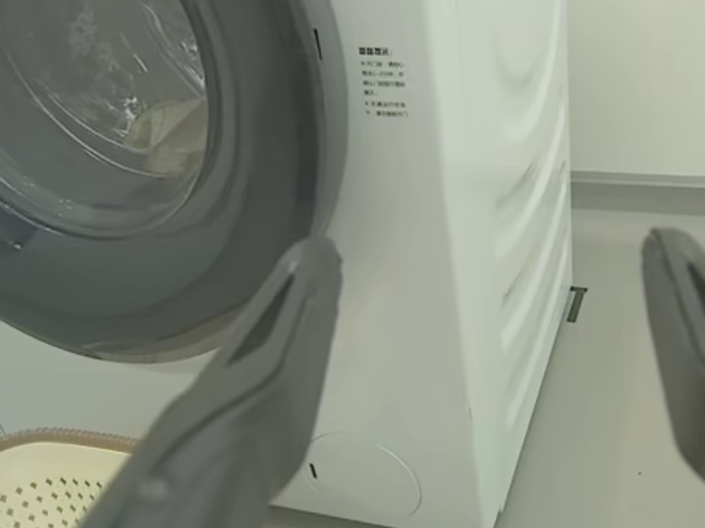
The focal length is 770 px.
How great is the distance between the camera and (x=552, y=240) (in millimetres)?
836

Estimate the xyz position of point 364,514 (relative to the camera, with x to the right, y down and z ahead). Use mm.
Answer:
(15, 218, 722)

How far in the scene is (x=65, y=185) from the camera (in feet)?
2.29

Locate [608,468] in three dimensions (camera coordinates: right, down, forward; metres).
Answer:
(0.252, 0.202, 0.760)

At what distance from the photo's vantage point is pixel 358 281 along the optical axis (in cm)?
57.2

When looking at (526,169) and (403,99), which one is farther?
(526,169)

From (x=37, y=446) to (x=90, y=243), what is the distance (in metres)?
0.21

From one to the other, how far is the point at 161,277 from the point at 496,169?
0.856 ft

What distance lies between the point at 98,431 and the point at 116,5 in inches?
16.29

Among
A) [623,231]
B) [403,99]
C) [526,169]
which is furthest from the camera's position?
[623,231]

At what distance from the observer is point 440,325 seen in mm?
564

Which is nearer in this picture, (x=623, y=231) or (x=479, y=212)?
(x=479, y=212)

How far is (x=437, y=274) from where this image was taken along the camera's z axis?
540 mm

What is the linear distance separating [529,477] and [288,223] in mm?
407

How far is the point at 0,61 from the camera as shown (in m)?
0.69

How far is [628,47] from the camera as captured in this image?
3.368 feet

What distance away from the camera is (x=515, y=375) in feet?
2.38

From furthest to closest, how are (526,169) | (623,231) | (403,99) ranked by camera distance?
(623,231), (526,169), (403,99)

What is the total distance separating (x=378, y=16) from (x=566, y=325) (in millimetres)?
605

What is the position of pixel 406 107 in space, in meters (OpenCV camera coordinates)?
(0.034, -0.098, 0.479)

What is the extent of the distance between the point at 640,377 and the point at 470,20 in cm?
52.4

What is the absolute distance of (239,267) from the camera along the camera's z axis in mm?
557
